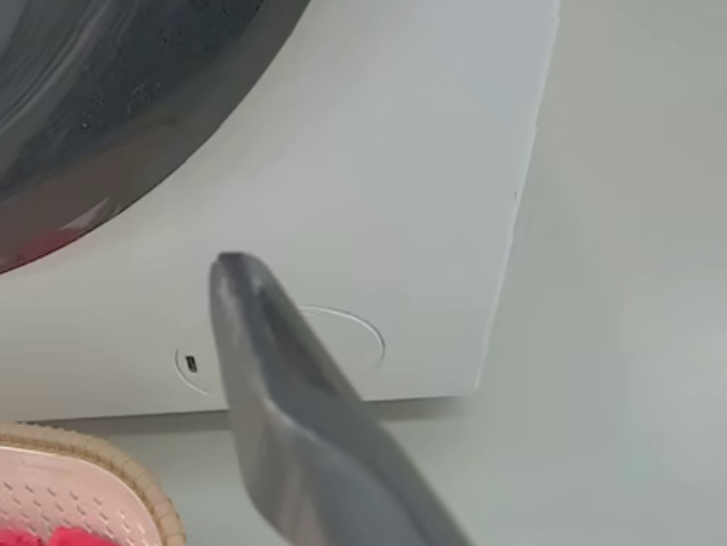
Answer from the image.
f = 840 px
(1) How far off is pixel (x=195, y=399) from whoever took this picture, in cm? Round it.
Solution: Approximately 50cm.
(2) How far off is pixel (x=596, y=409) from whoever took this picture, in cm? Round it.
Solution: Approximately 57cm.
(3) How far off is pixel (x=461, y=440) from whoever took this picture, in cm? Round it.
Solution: Approximately 55cm.
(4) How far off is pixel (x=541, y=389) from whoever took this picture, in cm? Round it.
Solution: Approximately 58cm.
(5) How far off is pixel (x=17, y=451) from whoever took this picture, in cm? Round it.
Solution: Approximately 37cm.
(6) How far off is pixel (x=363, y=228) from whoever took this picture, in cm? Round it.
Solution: Approximately 41cm.
